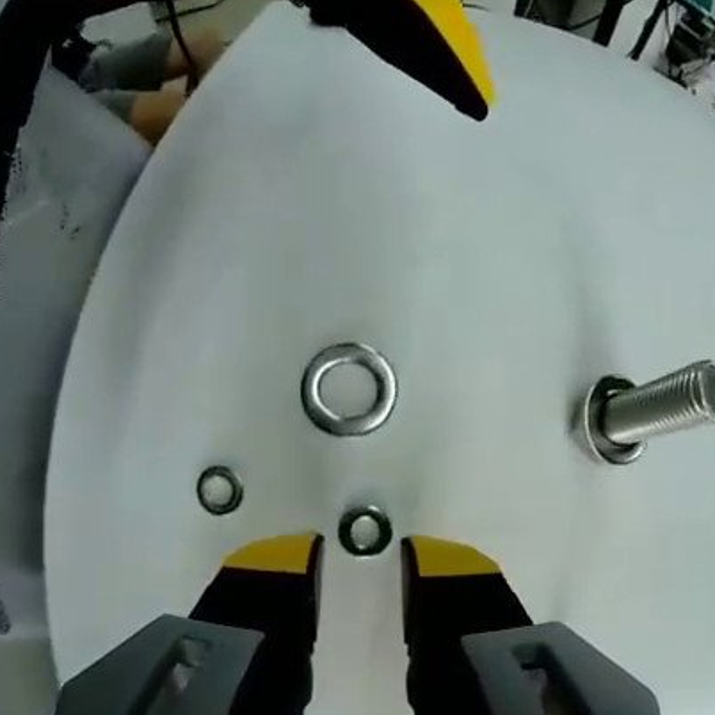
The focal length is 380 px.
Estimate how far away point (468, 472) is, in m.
0.129
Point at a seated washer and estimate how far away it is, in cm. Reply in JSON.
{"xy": [593, 424], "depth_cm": 11.8}
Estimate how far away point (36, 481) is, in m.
0.148
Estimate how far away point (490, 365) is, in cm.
13.9
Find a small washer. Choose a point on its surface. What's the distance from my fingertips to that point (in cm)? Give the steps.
Where the fingertips would meet: at (358, 545), depth ≈ 12.5 cm
Small washer: at (367, 529), depth ≈ 12.5 cm
Ahead = object depth - fingertip depth = 12.5 - 12.5 = 0.0 cm
Right of the fingertips ≈ 0.3 cm
Down from the fingertips ≈ -0.7 cm
Straight-line distance = sqrt(ahead^2 + right^2 + down^2) = sqrt(0.0^2 + 0.3^2 + (-0.7)^2) = 0.8 cm
